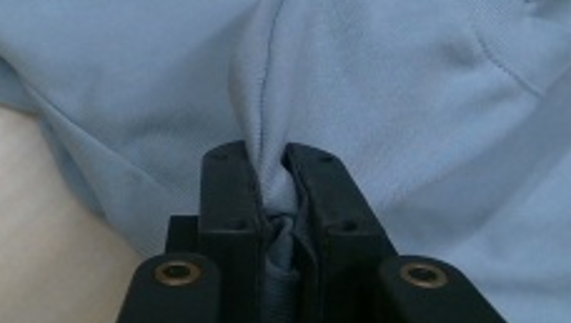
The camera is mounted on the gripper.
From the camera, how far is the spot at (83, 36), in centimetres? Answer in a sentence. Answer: The range from the camera to the spot at (83, 36) is 15.1 centimetres.
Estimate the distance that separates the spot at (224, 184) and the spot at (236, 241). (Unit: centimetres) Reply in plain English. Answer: Straight-line distance, the spot at (224, 184) to the spot at (236, 241): 1.5 centimetres.
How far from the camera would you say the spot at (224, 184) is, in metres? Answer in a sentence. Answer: From where the picture was taken, the spot at (224, 184) is about 0.091 metres away.
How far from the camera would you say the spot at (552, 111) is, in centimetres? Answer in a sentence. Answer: Seen from the camera, the spot at (552, 111) lies at a depth of 20.1 centimetres.
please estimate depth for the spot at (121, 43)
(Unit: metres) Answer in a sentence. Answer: From where the picture was taken, the spot at (121, 43) is about 0.154 metres away.
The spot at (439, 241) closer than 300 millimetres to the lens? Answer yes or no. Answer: Yes.
